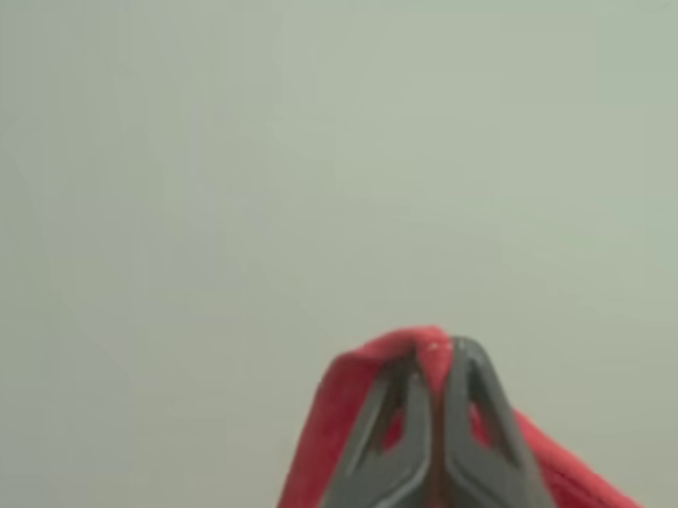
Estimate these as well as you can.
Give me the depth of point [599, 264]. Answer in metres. About 0.475 metres.
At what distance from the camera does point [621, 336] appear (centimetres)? I'd say 47.3 centimetres.
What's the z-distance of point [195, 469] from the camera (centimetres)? Point [195, 469] sits about 40.1 centimetres away.
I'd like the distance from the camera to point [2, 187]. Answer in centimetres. The camera is 41.4 centimetres from point [2, 187].
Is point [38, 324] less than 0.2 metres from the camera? nope
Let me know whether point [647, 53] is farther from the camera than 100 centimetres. nope
